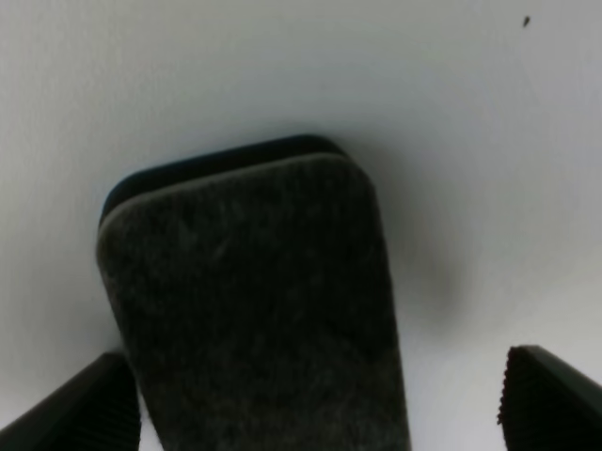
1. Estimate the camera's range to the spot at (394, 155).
About 0.125 m.
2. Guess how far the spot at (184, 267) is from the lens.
About 0.103 m.
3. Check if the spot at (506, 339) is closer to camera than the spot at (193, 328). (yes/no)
No.
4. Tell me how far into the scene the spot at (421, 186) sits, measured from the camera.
About 0.130 m.
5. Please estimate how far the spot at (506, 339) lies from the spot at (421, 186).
About 0.054 m.
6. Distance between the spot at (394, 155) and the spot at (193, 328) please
About 0.057 m.
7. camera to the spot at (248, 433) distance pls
About 0.118 m.
